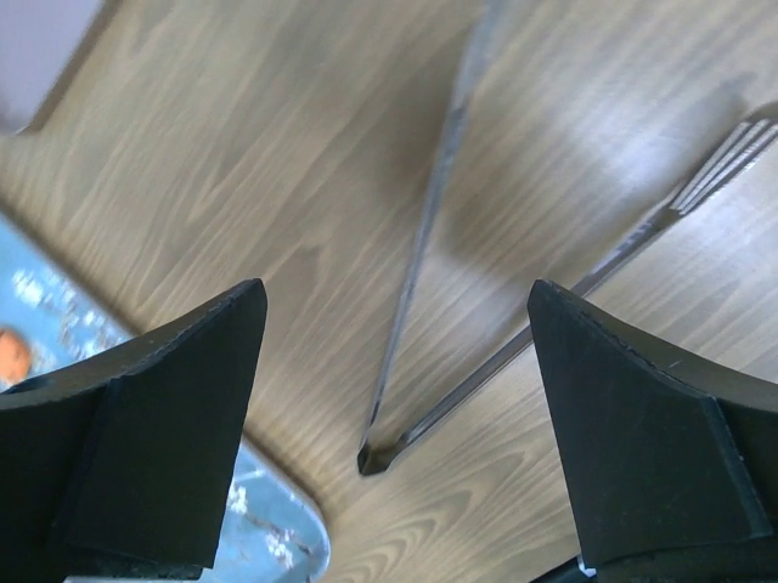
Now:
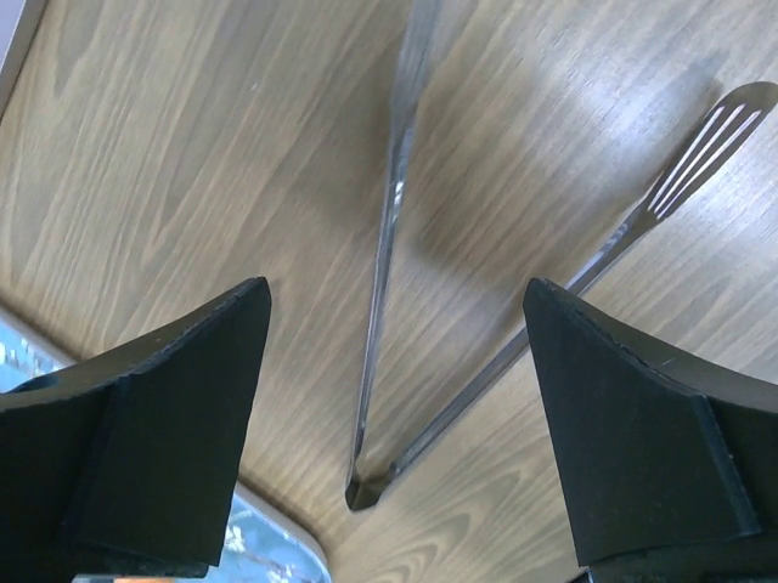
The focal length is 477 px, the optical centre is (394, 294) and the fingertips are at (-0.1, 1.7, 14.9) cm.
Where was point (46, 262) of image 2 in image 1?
[96, 211]
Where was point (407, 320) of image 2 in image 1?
[436, 295]
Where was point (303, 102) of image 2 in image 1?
[365, 82]
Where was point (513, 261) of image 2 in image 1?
[541, 249]
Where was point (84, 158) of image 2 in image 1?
[150, 115]
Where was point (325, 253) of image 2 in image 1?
[366, 224]
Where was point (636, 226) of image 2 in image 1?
[659, 224]
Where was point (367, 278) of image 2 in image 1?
[404, 252]
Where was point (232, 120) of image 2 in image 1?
[297, 93]
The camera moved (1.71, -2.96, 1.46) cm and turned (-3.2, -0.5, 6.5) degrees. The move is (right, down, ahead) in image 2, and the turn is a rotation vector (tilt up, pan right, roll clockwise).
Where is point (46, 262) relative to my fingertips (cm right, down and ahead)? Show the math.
Same point in image 1: (96, 211)
Lens distortion: small
Without the rotation = (96, 211) rotated by (3.2, 0.5, -6.5) degrees = (90, 218)
Shift in x = 90 − 46 = 44 px
Pixels from centre = 90 − 394 = -304 px
Depth = (focal length × move right − pixels from centre × move ahead) / shift = (477 × 1.71 − (-304) × 1.46) / 44 = (815.67 − (-443.84)) / 44 = 1259.51 / 44 = 28.6 cm
Right of the camera ≈ -21.2 cm
Down from the camera ≈ -1.9 cm
From the fingertips = (right, down, depth) − fingertips = (-21.2, -1.9, 28.6) − (-0.1, 1.7, 14.9) = (-21.1, -3.6, 13.7) cm
Would closing now pinch that exact spot? no
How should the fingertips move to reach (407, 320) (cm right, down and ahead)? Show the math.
Same point in image 1: (436, 295)
Lens distortion: small
Without the rotation = (436, 295) rotated by (3.2, 0.5, -6.5) degrees = (439, 263)
Shift in y = 263 − 320 = -57 px
Pixels from centre = 263 − 294 = -31 px
Depth = (focal length × move down − pixels from centre × move ahead) / shift = (477 × (-2.96) − (-31) × 1.46) / (-57) = (-1411.92 − (-45.26)) / (-57) = -1366.66 / (-57) = 24.0 cm
Right of the camera = (x − centre x) × depth / focal length = (407 − 394) × 24.0 / 477 = 0.7 cm
Down from the camera = (y − centre y) × depth / focal length = (320 − 294) × 24.0 / 477 = 1.3 cm
From the fingertips = (right, down, depth) − fingertips = (0.7, 1.3, 24.0) − (-0.1, 1.7, 14.9) = (0.8, -0.4, 9.1) cm
Would closing now pinch that exact spot? no
